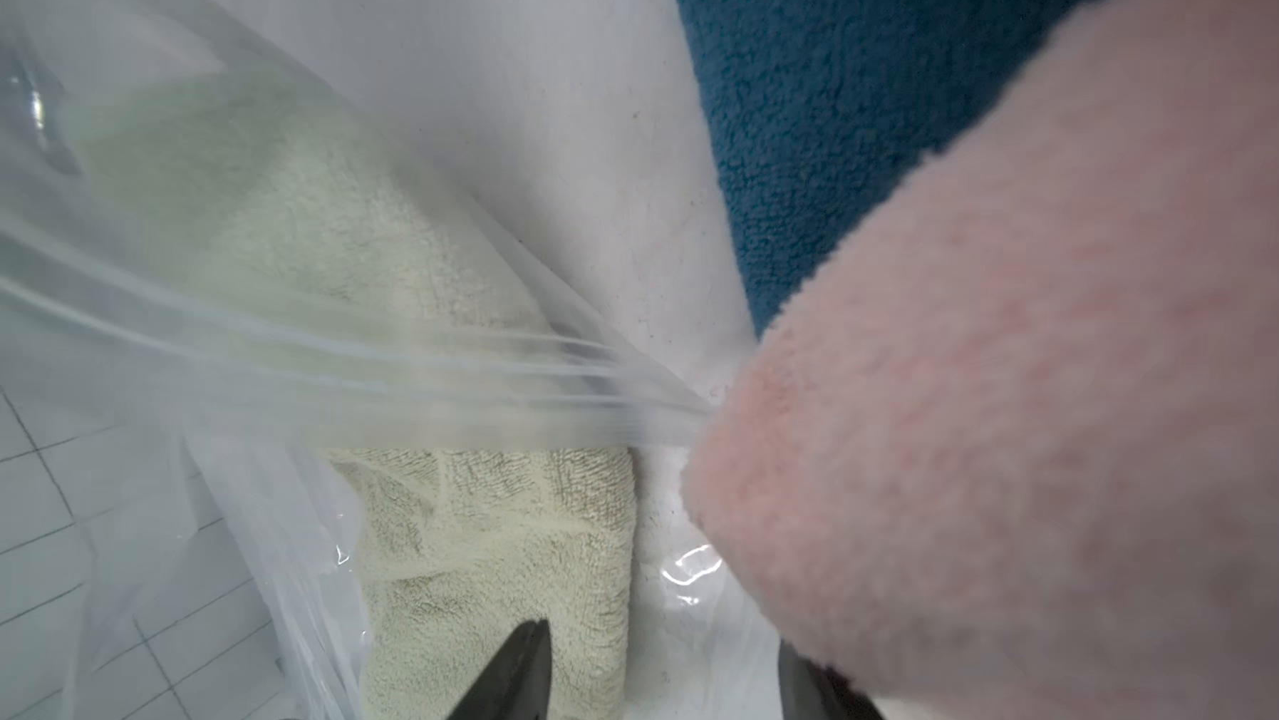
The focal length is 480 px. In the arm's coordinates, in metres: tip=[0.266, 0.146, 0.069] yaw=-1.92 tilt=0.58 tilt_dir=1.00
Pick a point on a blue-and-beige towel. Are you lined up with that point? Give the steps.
Blue-and-beige towel: pixel (815, 93)
Where the gripper would land: (777, 500)
Gap right in the image ~ 0.004 m
Gap up in the image ~ 0.096 m
Image right, in the arm's axes = (cos(yaw), sin(yaw)) = (cos(-1.92), sin(-1.92)) = (-0.342, -0.940)
Image up, in the arm's axes = (-sin(yaw), cos(yaw)) = (0.940, -0.342)
Move = gap right * image right + gap up * image up = 0.004 * (-0.342, -0.940) + 0.096 * (0.940, -0.342) = (0.089, -0.037) m
New position = tip + move = (0.266, 0.146) + (0.089, -0.037) = (0.355, 0.109) m
Length of the move = sqrt(0.089**2 + (-0.037)**2) = 0.096 m
Lined up (within 0.02 m)? 0.096 >= 0.02, so no
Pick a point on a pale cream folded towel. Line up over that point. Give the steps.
Pale cream folded towel: pixel (473, 537)
Where the gripper would land: (777, 500)
Gap right in the image ~ -0.114 m
Gap up in the image ~ -0.043 m
Image right, in the arm's axes = (cos(yaw), sin(yaw)) = (cos(-1.92), sin(-1.92)) = (-0.342, -0.940)
Image up, in the arm's axes = (-sin(yaw), cos(yaw)) = (0.940, -0.342)
Move = gap right * image right + gap up * image up = -0.114 * (-0.342, -0.940) + (-0.043) * (0.940, -0.342) = (-0.001, 0.122) m
New position = tip + move = (0.266, 0.146) + (-0.001, 0.122) = (0.265, 0.268) m
Length of the move = sqrt((-0.001)**2 + 0.122**2) = 0.122 m
Already lined up (within 0.02 m)? 0.122 >= 0.02, so no
